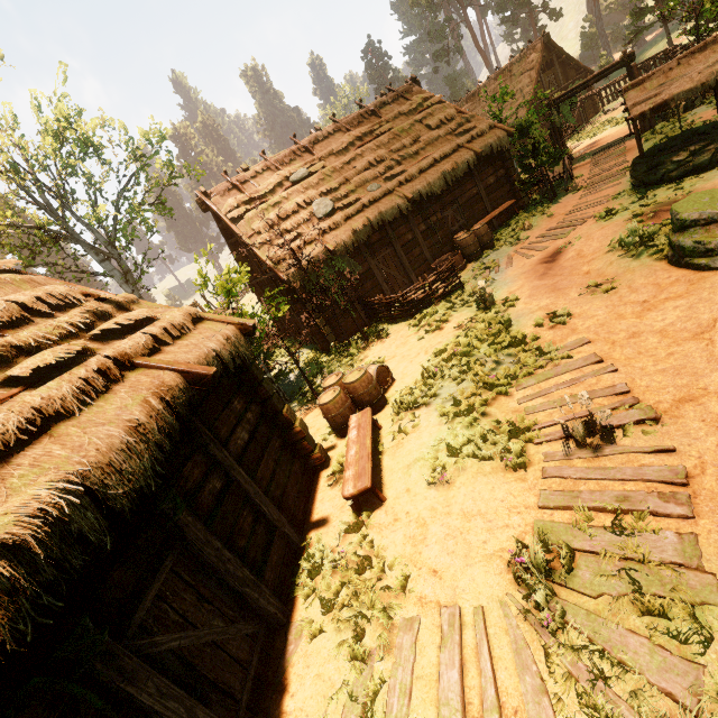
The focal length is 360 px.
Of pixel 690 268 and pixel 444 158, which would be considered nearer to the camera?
pixel 690 268

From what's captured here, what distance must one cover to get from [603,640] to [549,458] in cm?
222

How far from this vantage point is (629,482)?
165 inches

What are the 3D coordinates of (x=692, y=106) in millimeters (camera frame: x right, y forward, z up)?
(15398, 16562, 11671)

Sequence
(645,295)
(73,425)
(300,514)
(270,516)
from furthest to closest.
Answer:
(645,295), (300,514), (270,516), (73,425)

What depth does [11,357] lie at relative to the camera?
14.1ft

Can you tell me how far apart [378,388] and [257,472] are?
345cm

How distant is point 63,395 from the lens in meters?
3.77

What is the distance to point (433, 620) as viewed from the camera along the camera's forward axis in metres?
4.05

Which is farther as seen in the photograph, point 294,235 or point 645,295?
point 294,235

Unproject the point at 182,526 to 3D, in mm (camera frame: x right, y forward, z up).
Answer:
(-2057, 4180, -1953)

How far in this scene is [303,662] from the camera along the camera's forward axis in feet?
14.2

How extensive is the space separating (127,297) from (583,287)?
952 centimetres

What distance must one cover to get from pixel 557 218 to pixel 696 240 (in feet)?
26.5

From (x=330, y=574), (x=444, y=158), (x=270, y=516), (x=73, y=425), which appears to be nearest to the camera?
(x=73, y=425)

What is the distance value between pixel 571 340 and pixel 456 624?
5.47 meters

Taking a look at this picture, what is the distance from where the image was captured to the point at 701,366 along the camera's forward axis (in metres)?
5.19

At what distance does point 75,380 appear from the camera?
399 centimetres

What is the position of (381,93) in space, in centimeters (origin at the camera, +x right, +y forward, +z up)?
(114, 1784, 1319)

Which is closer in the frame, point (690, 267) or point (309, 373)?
point (690, 267)

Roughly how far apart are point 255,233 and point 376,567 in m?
12.9

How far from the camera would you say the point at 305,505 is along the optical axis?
22.4ft

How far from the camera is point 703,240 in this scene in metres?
6.41
